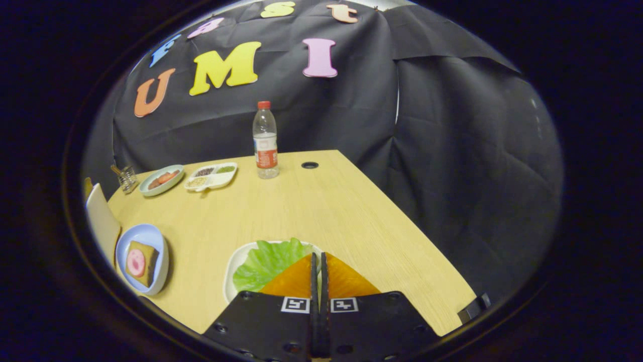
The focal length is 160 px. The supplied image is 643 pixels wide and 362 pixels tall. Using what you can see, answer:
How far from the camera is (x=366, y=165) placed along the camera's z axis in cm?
86.0

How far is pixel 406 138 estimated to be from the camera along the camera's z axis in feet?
2.24

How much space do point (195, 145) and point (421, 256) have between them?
3.054ft

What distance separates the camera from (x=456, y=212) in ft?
1.58

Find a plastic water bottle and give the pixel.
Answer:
(265, 143)

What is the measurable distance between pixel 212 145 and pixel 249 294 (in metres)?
0.78

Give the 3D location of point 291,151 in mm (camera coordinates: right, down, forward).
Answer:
(-167, -183, 746)

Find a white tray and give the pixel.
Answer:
[234,266]

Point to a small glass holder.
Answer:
[128, 178]

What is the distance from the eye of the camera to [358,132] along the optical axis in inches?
30.07

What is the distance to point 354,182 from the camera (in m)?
0.43

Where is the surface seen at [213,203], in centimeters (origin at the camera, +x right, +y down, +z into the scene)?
(-26.4, 4.9, 31.0)

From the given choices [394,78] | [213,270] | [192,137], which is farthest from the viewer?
[394,78]

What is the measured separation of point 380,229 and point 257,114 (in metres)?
0.41

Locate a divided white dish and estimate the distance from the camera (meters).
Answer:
(211, 177), 0.399 meters

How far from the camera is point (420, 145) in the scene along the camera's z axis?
0.61 m

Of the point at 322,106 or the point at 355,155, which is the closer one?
the point at 322,106

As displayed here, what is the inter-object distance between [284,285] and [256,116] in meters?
0.41

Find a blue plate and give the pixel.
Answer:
(150, 236)

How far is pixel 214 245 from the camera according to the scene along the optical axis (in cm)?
20.1

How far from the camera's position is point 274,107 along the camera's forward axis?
24.26 inches

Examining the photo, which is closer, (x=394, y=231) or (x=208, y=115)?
(x=394, y=231)

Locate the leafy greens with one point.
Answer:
(266, 264)
